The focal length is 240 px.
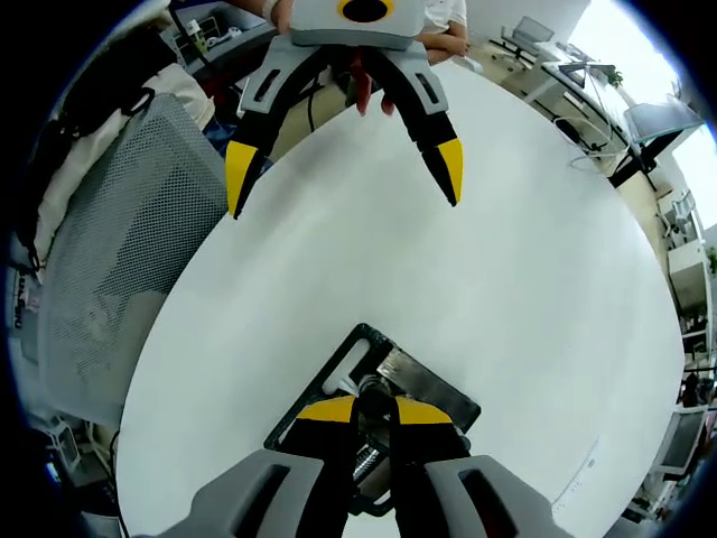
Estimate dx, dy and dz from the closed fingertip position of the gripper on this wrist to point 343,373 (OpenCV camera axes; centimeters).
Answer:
(-2.5, 1.2, 5.9)

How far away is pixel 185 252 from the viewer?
22.3 cm

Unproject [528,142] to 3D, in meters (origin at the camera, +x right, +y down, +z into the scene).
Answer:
(0.249, -0.220, 0.259)

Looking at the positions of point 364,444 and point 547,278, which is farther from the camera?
point 547,278

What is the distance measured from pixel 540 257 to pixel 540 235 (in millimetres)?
28

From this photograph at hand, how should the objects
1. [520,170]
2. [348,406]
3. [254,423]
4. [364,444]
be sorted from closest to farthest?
[348,406], [364,444], [254,423], [520,170]

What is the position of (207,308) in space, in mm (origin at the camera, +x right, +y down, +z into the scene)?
(-159, 25, 194)

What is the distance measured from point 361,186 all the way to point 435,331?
0.155 metres

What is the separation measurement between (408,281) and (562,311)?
0.189m

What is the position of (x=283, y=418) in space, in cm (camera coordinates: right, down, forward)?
(-7.3, 11.7, 17.2)

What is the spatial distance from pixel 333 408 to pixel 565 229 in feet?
1.077

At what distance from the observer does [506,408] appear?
179 millimetres

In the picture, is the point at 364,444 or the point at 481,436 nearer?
the point at 364,444

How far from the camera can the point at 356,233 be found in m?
0.213

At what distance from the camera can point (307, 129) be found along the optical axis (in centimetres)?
111.8

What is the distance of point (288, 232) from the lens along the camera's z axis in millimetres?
212

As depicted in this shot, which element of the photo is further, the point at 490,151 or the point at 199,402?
the point at 490,151

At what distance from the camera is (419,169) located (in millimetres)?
231

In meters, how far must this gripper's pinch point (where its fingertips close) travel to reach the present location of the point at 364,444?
0.055

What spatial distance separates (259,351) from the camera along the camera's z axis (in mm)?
188

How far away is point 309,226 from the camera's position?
21.3 centimetres

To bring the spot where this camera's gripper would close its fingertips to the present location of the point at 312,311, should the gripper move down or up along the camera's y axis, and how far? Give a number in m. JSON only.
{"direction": "up", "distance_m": 0.039}

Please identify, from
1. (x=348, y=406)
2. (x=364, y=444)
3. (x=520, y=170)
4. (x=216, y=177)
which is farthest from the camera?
(x=520, y=170)

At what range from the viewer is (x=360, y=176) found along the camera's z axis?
0.744ft

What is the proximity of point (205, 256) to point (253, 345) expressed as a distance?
0.111 metres

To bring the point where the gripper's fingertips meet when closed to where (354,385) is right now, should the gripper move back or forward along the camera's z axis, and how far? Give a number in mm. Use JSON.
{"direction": "forward", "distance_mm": 21}

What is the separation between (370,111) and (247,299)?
273 millimetres
